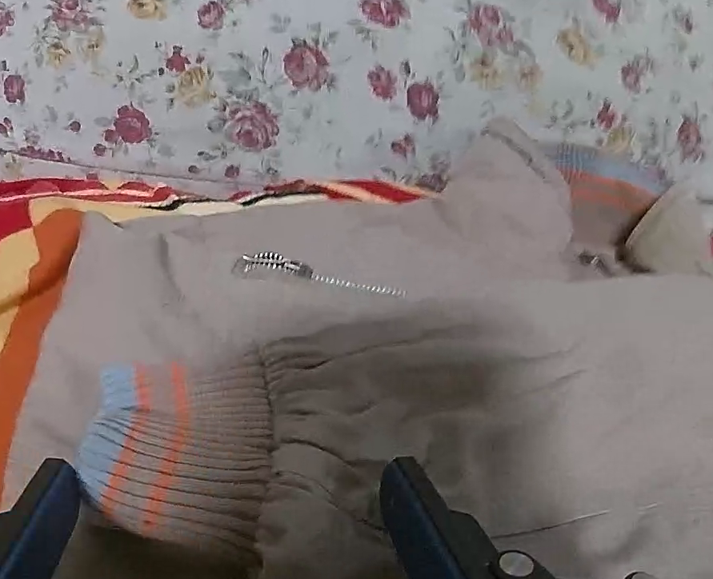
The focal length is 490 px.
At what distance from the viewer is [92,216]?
0.196 meters

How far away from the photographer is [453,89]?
26.0 centimetres

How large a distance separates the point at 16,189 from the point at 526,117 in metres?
0.328

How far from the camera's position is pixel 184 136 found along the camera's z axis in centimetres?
26.7

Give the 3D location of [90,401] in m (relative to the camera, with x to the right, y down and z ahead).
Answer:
(-0.083, 0.035, 0.136)

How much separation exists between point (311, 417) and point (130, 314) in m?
0.084

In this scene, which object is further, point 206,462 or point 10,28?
point 10,28

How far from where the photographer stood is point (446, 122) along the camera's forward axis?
266 millimetres

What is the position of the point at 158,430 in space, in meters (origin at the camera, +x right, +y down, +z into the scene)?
(-0.049, 0.035, 0.112)

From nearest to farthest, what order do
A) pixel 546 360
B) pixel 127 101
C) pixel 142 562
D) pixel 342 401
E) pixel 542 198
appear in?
1. pixel 142 562
2. pixel 342 401
3. pixel 546 360
4. pixel 542 198
5. pixel 127 101

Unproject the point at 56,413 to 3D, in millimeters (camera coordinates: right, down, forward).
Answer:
(-93, 39, 131)

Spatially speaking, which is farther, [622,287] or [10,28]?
[10,28]

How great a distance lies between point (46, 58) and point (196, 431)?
0.273m

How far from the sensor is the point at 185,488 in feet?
0.340

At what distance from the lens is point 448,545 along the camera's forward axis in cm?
8.2

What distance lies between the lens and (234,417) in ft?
0.401

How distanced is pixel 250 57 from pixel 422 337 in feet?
0.627

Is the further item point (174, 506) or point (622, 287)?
point (622, 287)

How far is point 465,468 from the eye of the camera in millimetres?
131

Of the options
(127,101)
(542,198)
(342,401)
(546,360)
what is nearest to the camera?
(342,401)

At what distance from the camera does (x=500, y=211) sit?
0.755 feet

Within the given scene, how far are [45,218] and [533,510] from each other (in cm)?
25.2

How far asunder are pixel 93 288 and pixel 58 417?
0.056 meters
